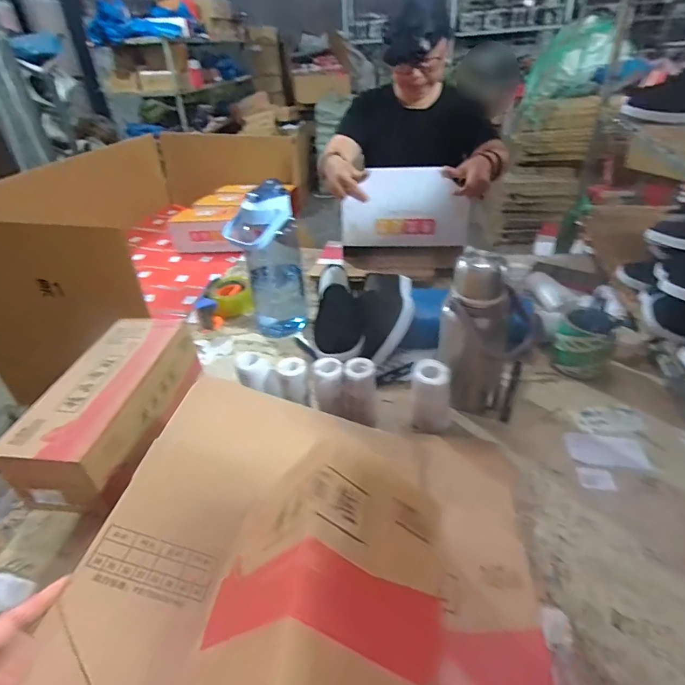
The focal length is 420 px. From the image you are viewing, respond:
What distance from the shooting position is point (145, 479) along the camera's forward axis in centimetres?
41.4

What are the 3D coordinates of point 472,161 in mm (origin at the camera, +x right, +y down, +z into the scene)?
(308, -433, 983)

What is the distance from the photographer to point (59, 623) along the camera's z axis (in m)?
0.333

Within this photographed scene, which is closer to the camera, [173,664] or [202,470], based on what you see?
[173,664]

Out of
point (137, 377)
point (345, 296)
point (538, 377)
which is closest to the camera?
point (137, 377)

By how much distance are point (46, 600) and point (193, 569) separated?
0.354ft

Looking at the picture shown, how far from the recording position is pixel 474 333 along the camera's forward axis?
1.904ft

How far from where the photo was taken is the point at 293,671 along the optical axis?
19.9cm

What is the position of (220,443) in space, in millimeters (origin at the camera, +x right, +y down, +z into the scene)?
(-129, 106, 452)

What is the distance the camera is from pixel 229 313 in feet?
3.067

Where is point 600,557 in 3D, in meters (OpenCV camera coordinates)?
(0.290, 0.239, 0.487)

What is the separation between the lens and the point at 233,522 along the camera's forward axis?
1.347 ft

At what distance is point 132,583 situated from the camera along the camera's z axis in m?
0.361

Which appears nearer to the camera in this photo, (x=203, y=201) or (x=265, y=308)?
(x=265, y=308)

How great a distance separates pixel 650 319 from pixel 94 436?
0.890 meters

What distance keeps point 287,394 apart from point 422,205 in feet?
2.004

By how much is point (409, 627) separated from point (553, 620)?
0.876ft

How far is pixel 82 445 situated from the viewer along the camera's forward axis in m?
0.519

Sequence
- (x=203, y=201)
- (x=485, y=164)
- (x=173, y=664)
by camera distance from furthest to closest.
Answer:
(x=203, y=201)
(x=485, y=164)
(x=173, y=664)

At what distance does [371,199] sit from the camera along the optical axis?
0.998 m

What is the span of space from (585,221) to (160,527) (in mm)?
1388

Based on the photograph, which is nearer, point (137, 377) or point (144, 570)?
point (144, 570)

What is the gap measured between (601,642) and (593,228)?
3.797ft
